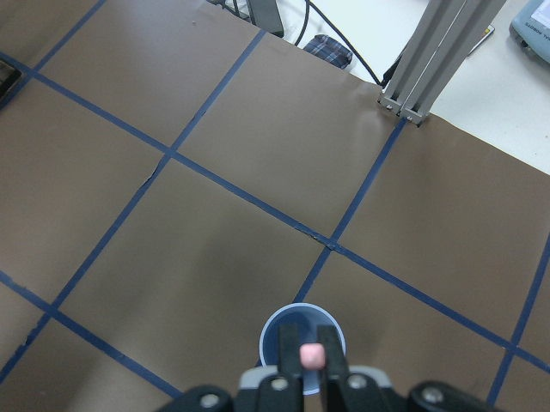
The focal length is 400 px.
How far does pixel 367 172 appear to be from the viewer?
53.1 centimetres

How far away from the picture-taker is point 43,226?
498mm

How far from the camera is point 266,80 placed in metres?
0.573

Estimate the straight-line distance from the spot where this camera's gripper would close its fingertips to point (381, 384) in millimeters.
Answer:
45

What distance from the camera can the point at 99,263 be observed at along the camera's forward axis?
485mm

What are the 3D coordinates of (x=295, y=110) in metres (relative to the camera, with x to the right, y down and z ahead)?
(0.026, -0.134, 0.558)

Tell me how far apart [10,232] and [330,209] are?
0.401 metres

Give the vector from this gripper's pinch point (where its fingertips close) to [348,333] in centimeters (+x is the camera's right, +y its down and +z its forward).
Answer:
(7.2, 9.1, 30.6)

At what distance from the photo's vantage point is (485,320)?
0.475m

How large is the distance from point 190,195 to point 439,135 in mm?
348

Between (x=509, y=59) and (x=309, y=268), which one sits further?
(x=509, y=59)

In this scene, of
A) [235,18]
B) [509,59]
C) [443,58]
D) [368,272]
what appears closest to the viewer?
[443,58]

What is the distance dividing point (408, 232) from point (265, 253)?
0.603 ft

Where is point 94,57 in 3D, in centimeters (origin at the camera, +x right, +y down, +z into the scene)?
(-26.3, -21.6, 57.7)

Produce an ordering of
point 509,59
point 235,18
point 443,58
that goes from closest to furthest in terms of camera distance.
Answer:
point 443,58 → point 235,18 → point 509,59

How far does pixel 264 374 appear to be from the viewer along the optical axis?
0.417 ft

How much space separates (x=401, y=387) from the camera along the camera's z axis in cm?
44.9

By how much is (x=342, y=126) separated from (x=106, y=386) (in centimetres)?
43.2

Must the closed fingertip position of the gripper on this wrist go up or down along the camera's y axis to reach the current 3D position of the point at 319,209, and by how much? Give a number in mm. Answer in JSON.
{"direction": "up", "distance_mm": 54}

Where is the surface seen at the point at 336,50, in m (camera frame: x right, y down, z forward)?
(0.097, -0.253, 0.647)

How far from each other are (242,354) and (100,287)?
0.616ft

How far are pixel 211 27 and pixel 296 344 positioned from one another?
1.862ft

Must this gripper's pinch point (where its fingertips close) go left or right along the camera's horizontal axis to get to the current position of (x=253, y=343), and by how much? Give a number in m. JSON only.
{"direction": "left", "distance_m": 0.038}

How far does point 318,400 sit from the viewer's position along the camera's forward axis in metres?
0.437

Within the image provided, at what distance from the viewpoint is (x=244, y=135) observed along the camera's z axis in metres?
0.544

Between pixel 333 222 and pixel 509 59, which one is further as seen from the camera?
pixel 509 59

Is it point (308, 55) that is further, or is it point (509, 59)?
point (509, 59)
